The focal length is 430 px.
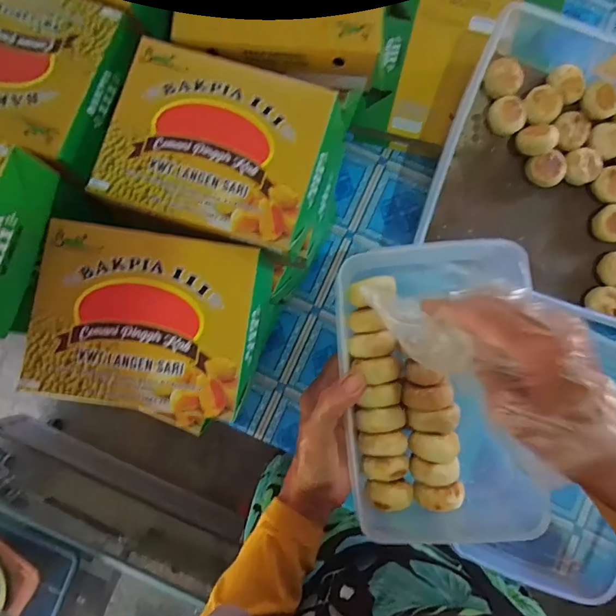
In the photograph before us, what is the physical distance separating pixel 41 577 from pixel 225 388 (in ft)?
2.497

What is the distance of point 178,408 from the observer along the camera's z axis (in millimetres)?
304

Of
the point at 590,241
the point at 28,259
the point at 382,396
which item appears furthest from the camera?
the point at 590,241

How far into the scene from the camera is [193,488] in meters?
1.196

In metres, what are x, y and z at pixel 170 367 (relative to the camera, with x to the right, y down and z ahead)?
(-0.097, 0.042, 0.303)

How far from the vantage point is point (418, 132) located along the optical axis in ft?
1.650

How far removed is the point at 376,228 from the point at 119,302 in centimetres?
30.4

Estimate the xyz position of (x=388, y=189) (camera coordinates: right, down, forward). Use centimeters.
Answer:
(9.8, -14.4, 52.1)

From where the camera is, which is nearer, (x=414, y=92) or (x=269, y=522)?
(x=269, y=522)

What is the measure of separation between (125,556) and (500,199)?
0.997 meters

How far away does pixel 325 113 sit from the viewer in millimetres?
314

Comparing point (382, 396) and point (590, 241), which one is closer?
point (382, 396)

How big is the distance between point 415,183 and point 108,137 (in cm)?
34.4

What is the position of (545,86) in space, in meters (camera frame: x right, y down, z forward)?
(0.265, -0.248, 0.480)

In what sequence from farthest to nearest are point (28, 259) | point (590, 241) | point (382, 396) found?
1. point (590, 241)
2. point (382, 396)
3. point (28, 259)

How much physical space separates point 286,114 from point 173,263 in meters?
0.137

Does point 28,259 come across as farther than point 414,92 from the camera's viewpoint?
No

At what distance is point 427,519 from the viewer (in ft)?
1.175

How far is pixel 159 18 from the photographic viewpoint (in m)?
0.325

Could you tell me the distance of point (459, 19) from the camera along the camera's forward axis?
515mm

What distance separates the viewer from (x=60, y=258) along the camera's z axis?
0.307 metres

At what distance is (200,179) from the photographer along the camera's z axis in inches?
12.14

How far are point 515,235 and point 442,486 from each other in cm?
30.5
